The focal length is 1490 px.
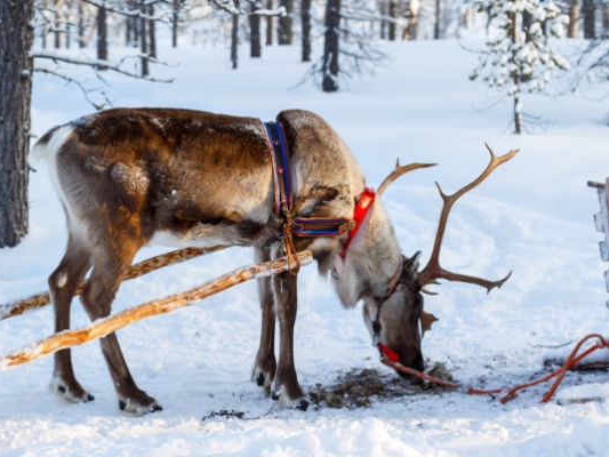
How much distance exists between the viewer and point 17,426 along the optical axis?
5.70 m

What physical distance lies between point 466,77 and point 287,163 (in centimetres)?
1839

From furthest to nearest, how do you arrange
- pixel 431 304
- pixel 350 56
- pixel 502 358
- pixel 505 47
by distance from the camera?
pixel 350 56 → pixel 505 47 → pixel 431 304 → pixel 502 358

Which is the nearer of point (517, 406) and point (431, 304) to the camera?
point (517, 406)

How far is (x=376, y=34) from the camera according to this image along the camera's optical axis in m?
57.1

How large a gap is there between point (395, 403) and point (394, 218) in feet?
13.4

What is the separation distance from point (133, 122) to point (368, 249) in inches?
45.4

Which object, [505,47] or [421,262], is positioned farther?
[505,47]

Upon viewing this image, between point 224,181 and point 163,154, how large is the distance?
26cm

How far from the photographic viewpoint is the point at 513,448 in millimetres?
4847

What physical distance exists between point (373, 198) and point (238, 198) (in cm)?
62

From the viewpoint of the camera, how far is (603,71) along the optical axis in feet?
75.7

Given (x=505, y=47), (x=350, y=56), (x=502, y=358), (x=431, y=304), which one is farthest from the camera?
(x=350, y=56)

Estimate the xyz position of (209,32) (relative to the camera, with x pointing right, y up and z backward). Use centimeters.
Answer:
(-334, 706, -5471)

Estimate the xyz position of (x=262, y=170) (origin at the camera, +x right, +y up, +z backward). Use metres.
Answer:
(-0.17, 0.23, -6.15)

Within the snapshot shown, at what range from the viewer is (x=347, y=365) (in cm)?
717

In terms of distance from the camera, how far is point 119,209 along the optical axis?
5.95 metres

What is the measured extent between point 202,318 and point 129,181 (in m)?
2.51

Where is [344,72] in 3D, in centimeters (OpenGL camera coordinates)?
(63, 241, -2317)

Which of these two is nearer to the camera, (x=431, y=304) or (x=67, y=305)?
(x=67, y=305)

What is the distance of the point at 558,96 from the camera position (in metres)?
20.1

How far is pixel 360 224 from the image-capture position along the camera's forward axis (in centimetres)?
640

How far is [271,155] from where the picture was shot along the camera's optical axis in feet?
20.3
